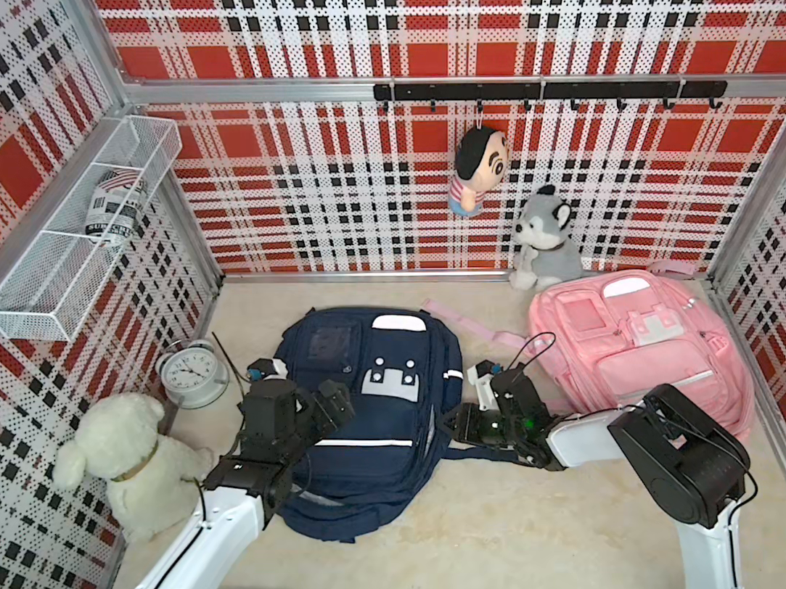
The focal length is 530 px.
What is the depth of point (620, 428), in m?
0.567
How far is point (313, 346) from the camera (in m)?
1.065
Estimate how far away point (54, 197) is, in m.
0.754
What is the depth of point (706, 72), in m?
0.911
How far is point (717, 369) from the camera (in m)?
1.023
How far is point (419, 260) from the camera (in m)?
1.281
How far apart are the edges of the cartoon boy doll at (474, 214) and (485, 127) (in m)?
0.155
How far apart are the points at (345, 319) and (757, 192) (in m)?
0.878
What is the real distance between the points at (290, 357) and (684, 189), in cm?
87.9
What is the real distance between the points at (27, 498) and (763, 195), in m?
1.356
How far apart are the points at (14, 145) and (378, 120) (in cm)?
54.7
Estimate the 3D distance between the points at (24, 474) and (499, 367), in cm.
70.9
